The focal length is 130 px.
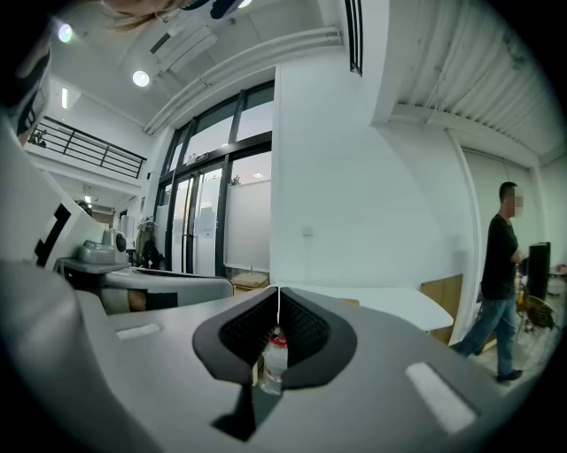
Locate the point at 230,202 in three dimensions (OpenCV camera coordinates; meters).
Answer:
(-0.786, -0.319, 1.946)

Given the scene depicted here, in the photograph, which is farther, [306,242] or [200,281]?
[306,242]

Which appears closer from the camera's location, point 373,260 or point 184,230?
point 373,260

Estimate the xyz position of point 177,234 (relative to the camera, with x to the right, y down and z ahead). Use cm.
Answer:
(-206.4, 23.2, 224.1)

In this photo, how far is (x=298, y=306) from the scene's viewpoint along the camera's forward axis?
0.09 meters

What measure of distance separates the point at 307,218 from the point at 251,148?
1.45m

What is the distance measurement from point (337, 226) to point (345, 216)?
107 mm

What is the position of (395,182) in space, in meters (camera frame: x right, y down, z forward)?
(1.030, -0.370, 0.984)

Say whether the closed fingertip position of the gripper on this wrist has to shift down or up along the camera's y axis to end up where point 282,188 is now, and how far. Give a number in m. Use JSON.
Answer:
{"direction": "up", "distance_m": 0.400}

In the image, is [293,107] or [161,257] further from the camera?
[161,257]

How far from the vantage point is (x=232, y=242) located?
184.5cm

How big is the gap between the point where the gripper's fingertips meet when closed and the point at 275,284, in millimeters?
1168

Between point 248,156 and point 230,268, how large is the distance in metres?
1.74

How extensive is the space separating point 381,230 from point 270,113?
2428mm

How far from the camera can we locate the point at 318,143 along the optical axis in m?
1.25

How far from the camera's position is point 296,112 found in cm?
138.7

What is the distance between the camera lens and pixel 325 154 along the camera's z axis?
4.002 ft

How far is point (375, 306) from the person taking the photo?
60.1 centimetres

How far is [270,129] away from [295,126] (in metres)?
0.71

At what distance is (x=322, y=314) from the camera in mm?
69

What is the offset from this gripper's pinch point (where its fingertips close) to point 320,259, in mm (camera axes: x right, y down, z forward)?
(340, 272, 1035)

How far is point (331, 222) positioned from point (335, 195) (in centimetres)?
24.6

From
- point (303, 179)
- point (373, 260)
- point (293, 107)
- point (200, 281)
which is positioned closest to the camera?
point (200, 281)

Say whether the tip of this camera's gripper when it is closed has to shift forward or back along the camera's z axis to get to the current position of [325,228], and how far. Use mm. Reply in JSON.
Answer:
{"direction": "forward", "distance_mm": 1052}

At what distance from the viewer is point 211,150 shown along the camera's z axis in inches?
89.89

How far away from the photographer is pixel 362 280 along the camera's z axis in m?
0.99

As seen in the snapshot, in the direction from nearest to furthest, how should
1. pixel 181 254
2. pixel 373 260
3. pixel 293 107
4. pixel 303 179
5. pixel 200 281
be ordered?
pixel 200 281
pixel 373 260
pixel 303 179
pixel 293 107
pixel 181 254
